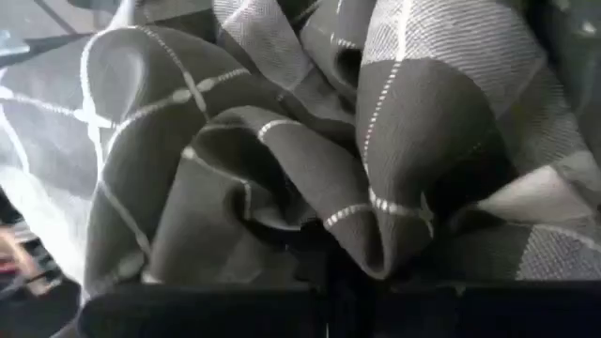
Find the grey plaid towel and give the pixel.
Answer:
[310,141]

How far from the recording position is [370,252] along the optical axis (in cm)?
7.0

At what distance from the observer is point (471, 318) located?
3.6cm

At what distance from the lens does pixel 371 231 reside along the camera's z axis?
0.069 metres

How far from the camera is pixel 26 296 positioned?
247.1cm

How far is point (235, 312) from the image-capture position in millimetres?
36

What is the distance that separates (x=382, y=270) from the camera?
63 millimetres

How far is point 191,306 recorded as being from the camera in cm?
3.5

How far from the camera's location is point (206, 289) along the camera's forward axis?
0.035 metres

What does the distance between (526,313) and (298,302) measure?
0.027m

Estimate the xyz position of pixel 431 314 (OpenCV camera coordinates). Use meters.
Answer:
(0.018, 0.020, 0.042)

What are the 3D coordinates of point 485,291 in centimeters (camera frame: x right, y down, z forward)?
(2.1, 1.4, 3.5)

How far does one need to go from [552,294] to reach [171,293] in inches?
1.74

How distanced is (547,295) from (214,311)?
0.127 feet
